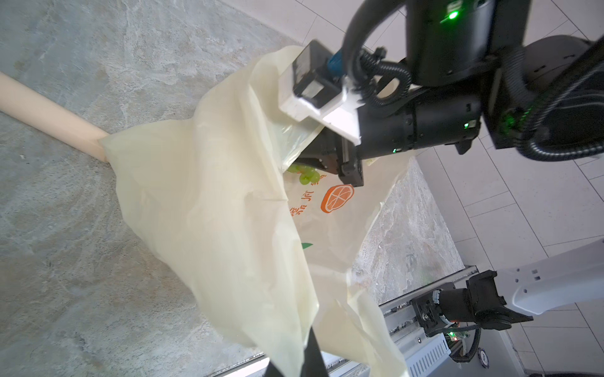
**Camera distance of the spot at pixel (100, 14)?**
12.3 inches

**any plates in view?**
No, there aren't any plates in view.

**Depth to the spot at pixel (306, 349), please.**
2.5 inches

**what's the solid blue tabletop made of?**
The surface isn't solid blue, it's a mottled grey that looks like stone, though I can't confirm the material.

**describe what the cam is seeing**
A pale yellow plastic bag with an orange slice print is in front of a black robot arm over a mottled grey surface, with a beige rod at the left and another robot arm at the lower right.

**Need depth of the spot at pixel (173, 70) from the camera.**
13.7 inches

**camera to the beige stick located at (49, 120) distance pls**
9.0 inches

